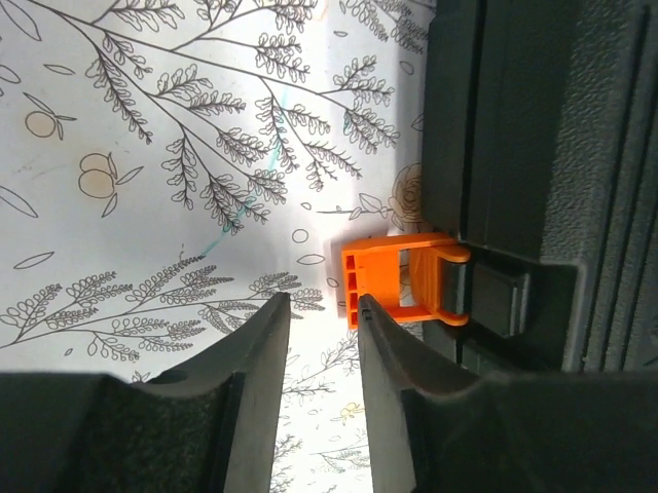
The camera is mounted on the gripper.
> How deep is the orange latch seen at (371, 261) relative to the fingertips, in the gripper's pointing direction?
1.6 cm
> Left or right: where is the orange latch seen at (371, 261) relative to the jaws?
right
